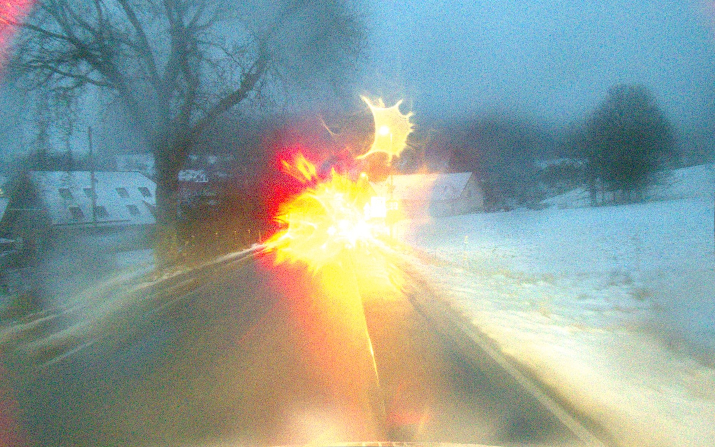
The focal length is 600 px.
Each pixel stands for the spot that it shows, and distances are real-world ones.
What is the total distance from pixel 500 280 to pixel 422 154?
35.2 m

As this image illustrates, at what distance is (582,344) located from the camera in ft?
22.5

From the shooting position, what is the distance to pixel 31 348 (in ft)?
25.0

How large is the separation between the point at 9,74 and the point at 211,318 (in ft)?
45.4

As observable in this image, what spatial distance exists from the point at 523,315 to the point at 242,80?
18.4 metres

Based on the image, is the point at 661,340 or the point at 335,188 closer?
the point at 661,340

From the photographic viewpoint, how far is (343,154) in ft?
165

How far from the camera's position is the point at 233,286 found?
13.8 m

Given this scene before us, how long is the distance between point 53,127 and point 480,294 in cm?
1696

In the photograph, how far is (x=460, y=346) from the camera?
22.4 ft

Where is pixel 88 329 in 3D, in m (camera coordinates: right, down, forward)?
(-4.08, 1.55, 8.91)

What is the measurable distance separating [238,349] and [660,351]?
478 cm

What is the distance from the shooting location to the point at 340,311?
9410 millimetres

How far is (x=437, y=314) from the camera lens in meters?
9.19

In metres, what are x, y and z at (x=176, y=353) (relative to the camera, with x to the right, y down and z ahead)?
(-2.06, 1.40, 6.63)

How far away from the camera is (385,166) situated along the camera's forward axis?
165ft

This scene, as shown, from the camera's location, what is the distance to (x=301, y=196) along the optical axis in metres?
69.2

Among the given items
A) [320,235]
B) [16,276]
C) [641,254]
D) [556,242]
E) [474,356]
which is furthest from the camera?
[556,242]

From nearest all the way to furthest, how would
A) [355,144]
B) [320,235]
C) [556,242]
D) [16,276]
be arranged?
[16,276]
[320,235]
[556,242]
[355,144]

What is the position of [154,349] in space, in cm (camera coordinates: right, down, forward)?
(-237, 140, 682)

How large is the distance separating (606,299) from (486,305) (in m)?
4.11

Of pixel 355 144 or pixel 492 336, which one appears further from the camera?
pixel 355 144

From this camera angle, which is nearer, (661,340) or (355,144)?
(661,340)
